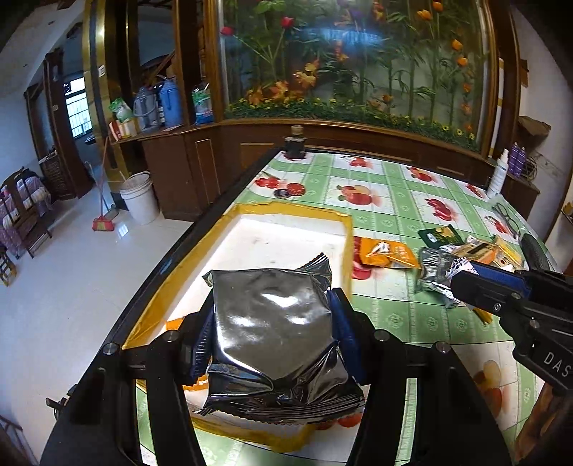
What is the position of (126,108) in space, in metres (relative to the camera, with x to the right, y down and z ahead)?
(-1.208, -1.025, 1.265)

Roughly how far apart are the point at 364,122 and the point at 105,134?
2113 millimetres

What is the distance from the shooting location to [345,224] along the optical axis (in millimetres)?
306

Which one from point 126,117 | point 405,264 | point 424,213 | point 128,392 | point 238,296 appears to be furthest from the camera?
point 126,117

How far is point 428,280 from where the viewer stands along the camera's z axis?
226 mm

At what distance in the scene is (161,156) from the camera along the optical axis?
4.394 feet

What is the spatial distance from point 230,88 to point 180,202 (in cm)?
90.6

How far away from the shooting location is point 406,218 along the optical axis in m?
0.37

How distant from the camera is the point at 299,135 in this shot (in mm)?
573

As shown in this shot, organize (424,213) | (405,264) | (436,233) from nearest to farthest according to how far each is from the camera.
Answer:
1. (405,264)
2. (436,233)
3. (424,213)

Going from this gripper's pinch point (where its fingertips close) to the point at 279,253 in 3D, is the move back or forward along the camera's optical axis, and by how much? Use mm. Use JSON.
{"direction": "forward", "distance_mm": 178}

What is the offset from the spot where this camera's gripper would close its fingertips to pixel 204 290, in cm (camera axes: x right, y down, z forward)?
(-8.9, 3.4, 13.1)

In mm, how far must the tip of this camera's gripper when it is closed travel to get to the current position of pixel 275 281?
29

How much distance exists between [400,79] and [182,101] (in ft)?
4.59

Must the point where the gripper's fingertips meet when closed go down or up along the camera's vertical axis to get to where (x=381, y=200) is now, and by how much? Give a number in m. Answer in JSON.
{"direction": "up", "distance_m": 0.107}

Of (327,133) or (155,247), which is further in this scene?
(155,247)

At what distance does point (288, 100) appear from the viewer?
113.6cm

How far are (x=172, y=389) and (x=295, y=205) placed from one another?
295 millimetres

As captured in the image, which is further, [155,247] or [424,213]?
[155,247]

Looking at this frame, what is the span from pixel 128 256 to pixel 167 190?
58.8 centimetres

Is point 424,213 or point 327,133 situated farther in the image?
point 327,133

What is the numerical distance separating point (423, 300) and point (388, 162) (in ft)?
1.57

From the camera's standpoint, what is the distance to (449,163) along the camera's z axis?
3.302 feet

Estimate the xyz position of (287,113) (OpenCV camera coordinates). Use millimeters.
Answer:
(71, -718, 1172)

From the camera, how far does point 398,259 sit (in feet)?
0.86

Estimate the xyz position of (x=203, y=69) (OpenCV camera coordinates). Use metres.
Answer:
(-0.508, -1.173, 1.181)

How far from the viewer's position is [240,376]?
7.8 cm
